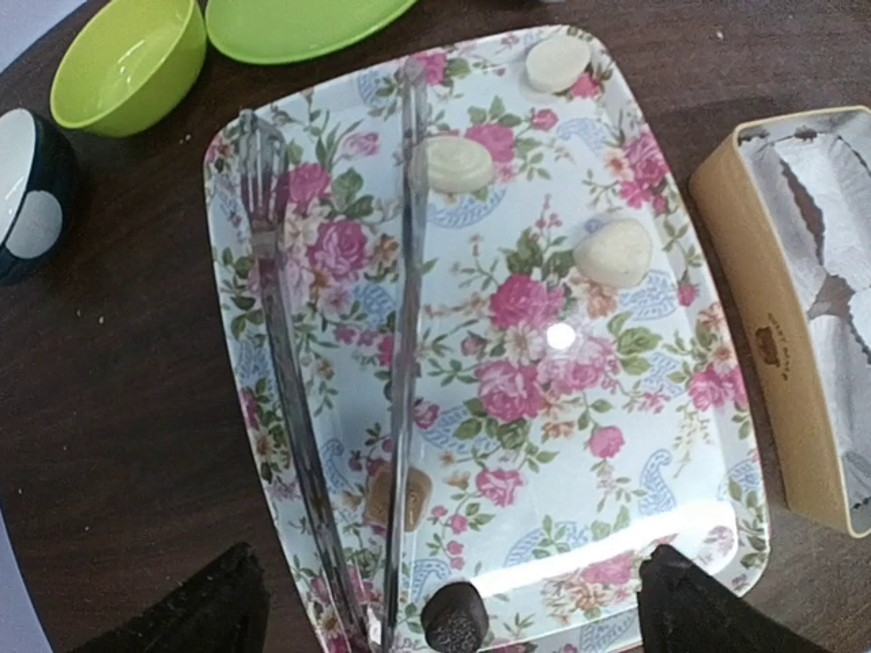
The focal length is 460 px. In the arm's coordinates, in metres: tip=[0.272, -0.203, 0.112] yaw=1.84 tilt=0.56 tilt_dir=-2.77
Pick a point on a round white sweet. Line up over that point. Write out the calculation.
Round white sweet: at (558, 60)
Where the gripper would land: (464, 493)
Gap right in the picture ≈ 0.048 m
Gap up in the picture ≈ 0.203 m
Picture right, in the arm's axes = (cos(yaw), sin(yaw)) = (cos(1.84), sin(1.84)) = (-0.266, 0.964)
Picture up, in the arm's axes = (-sin(yaw), cos(yaw)) = (-0.964, -0.266)
Move = gap right * picture right + gap up * picture up = 0.048 * (-0.266, 0.964) + 0.203 * (-0.964, -0.266) = (-0.208, -0.008) m
Target = tip + move = (0.272, -0.203) + (-0.208, -0.008) = (0.064, -0.211) m
Length of the move = sqrt((-0.208)^2 + (-0.008)^2) = 0.208 m
Lined up before moving (within 0.02 m)? 0.208 >= 0.02, so no
